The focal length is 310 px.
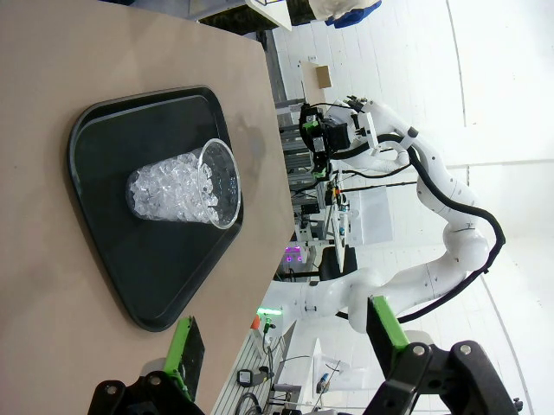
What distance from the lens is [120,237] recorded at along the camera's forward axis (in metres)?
0.306

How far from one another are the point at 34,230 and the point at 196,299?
0.919 feet

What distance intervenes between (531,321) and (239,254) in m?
3.722

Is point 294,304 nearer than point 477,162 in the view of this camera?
Yes

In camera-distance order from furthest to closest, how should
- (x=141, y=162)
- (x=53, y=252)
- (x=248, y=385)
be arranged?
(x=248, y=385) → (x=141, y=162) → (x=53, y=252)

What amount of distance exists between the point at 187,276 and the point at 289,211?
58.3 cm

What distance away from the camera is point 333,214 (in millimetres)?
2620

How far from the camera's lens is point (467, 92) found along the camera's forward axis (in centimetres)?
338.4

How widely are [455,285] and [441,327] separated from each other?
9.682 feet

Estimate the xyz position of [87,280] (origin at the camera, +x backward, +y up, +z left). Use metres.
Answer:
(-0.260, -0.054, 0.191)

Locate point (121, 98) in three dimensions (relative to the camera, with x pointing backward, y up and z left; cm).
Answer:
(-28.5, 13.5, 17.4)

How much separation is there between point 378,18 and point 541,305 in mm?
4129

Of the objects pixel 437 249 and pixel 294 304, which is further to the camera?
pixel 437 249

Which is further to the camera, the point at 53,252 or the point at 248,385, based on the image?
the point at 248,385

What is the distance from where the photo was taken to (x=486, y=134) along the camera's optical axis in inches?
139.75

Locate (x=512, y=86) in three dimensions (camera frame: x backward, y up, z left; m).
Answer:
(-3.060, 1.853, -3.036)

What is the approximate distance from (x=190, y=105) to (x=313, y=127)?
0.801 ft

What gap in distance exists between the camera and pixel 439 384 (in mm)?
94

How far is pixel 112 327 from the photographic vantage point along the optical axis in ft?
0.930

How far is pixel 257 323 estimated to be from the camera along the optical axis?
2.362 feet

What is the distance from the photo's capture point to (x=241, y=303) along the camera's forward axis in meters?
0.602

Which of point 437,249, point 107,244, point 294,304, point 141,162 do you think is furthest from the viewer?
point 437,249

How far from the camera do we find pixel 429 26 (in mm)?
3125
